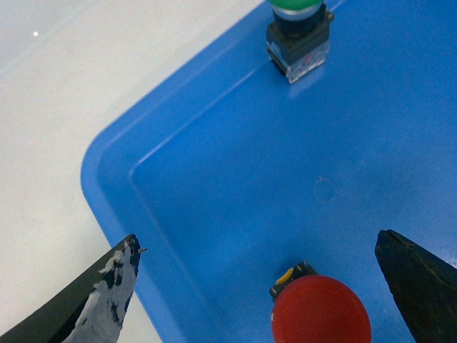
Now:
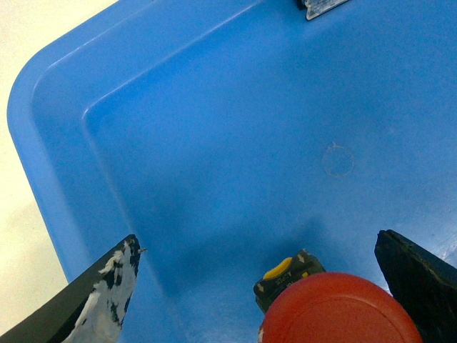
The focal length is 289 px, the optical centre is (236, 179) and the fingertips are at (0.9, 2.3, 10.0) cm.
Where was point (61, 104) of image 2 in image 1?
[114, 170]
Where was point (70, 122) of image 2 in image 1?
[122, 182]
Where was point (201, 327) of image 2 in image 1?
[236, 326]
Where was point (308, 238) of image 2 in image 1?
[308, 252]
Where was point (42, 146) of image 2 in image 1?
[107, 202]
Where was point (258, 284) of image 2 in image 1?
[272, 288]
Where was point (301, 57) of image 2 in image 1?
[288, 112]
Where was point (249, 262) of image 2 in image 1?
[266, 274]
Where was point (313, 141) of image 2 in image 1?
[305, 176]
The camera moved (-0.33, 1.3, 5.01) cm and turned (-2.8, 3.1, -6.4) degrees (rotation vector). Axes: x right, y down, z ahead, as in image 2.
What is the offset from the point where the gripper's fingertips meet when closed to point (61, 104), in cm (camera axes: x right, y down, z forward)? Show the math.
In image 1: (114, 170)
Lens distortion: small
With the camera's turn undone = (114, 170) rotated by (2.8, -3.1, 6.4) degrees = (97, 141)
Shift in y = 141 - 104 = 37 px
Pixels from centre = 141 - 179 = -38 px
Depth = (focal length · move down - pixels from centre · move ahead) / shift = (289 · 1.3 - (-38) · 5.01) / 37 = (375.7 - (-190.38)) / 37 = 566.08 / 37 = 15.3 cm
Right of the camera = (x - centre x) · depth / focal length = (61 - 236) · 15.3 / 289 = -9.3 cm
Down from the camera = (y - centre y) · depth / focal length = (104 - 179) · 15.3 / 289 = -4.0 cm
From the fingertips = (right, down, depth) - fingertips = (-9.3, -4.0, 15.3) - (0.9, 2.3, 10.0) = (-10.2, -6.3, 5.3) cm
Between the fingers? no
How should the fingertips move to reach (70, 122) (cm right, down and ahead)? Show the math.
In image 1: (122, 182)
Lens distortion: small
With the camera's turn undone = (122, 182) rotated by (2.8, -3.1, 6.4) degrees = (105, 154)
Shift in x = 105 - 70 = 35 px
Pixels from centre = 105 - 236 = -131 px
Depth = (focal length · move right - pixels from centre · move ahead) / shift = (289 · (-0.33) - (-131) · 5.01) / 35 = (-95.37 - (-656.31)) / 35 = 560.94 / 35 = 16.0 cm
Right of the camera = (x - centre x) · depth / focal length = (70 - 236) · 16.0 / 289 = -9.2 cm
Down from the camera = (y - centre y) · depth / focal length = (122 - 179) · 16.0 / 289 = -3.2 cm
From the fingertips = (right, down, depth) - fingertips = (-9.2, -3.2, 16.0) - (0.9, 2.3, 10.0) = (-10.1, -5.5, 6.0) cm
Between the fingers? no
